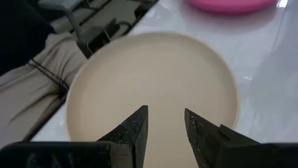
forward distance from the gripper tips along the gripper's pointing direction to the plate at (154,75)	4.9 in
